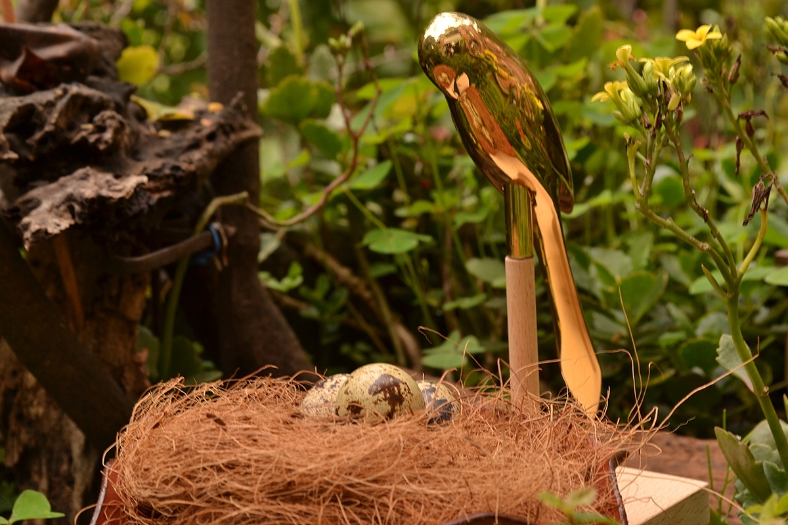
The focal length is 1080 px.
- Before I do anything, I need to know how wide the wooden handle at (521, 325) is. Report lengths in inches.
- 0.4 inches
- Along whichever side is longest, how long is the speckled quail egg at (379, 393) (inches)?
- 1.2 inches
- I want to know how far the plant stem at (691, 196) is from the speckled quail egg at (379, 393). Report lengths in inches.
- 5.2 inches
